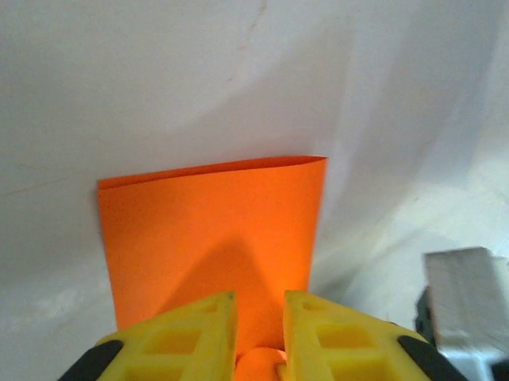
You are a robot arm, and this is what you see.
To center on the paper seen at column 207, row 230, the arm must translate left.
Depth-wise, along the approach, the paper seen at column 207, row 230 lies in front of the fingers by 4.1 cm.
